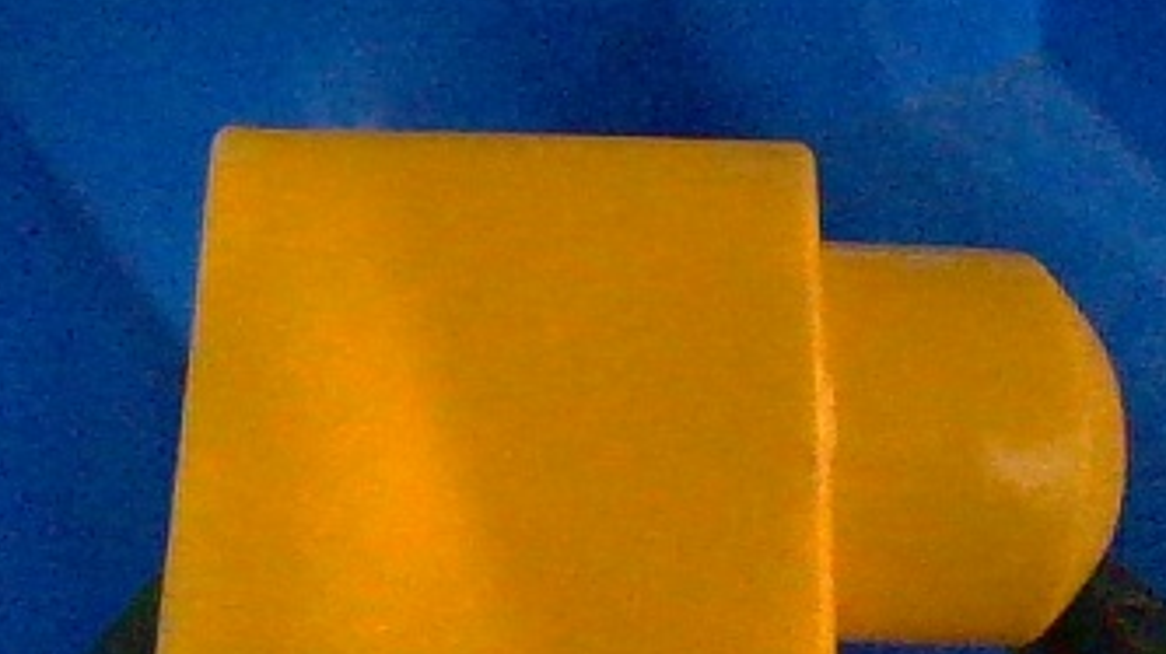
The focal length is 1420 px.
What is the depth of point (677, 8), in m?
0.442
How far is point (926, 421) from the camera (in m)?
0.078
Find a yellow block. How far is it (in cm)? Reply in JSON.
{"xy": [512, 638], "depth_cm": 7.2}
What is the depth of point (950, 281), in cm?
8.4
